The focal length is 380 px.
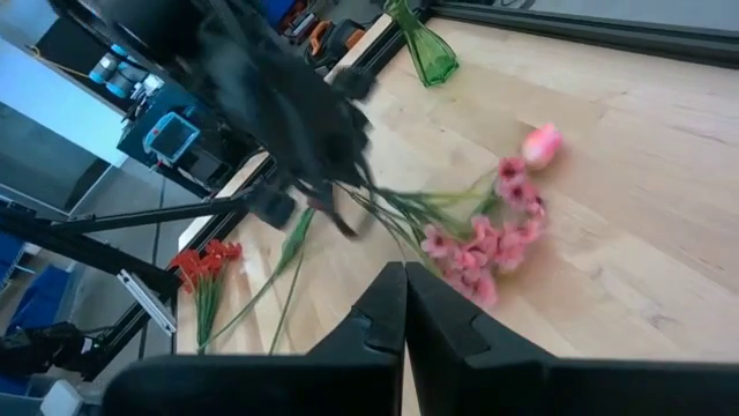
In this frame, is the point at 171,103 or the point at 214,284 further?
the point at 171,103

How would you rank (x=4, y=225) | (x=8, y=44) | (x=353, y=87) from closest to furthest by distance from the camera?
(x=353, y=87), (x=4, y=225), (x=8, y=44)

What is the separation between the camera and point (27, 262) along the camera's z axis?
141.91 inches

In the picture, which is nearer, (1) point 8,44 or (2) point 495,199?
(2) point 495,199

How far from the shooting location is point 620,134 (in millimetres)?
335

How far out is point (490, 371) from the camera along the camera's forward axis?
50 millimetres

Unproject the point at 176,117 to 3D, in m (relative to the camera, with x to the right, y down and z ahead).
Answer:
(-1.239, -0.592, 2.357)

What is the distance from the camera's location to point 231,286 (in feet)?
2.048

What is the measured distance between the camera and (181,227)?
3.349 meters

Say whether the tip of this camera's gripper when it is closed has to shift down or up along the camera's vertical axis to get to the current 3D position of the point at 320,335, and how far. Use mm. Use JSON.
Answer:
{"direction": "down", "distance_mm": 128}

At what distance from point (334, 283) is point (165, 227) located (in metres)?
3.661

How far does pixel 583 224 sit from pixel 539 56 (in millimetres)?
243

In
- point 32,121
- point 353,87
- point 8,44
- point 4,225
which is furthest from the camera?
point 32,121

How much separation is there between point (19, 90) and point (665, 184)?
5.813 metres

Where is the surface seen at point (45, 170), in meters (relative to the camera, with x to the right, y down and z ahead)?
(-3.955, -0.487, 4.487)

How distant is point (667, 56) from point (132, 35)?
44.3cm

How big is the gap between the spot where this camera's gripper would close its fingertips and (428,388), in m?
0.037

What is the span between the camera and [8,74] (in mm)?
4040

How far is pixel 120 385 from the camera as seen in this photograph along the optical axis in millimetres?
35

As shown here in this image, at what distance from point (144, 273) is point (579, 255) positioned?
28.60 inches

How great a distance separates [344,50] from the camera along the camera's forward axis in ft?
5.648

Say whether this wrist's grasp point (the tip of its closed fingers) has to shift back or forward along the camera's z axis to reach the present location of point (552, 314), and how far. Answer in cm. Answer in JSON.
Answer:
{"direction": "forward", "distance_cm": 18.4}

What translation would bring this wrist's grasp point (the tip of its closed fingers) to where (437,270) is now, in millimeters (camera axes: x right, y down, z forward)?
(57, 43, 271)

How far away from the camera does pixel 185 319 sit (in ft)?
2.170

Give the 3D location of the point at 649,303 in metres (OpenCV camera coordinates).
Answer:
(0.195, 0.065, 0.258)

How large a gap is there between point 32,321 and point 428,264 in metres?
4.331

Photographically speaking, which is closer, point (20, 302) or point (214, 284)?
point (214, 284)
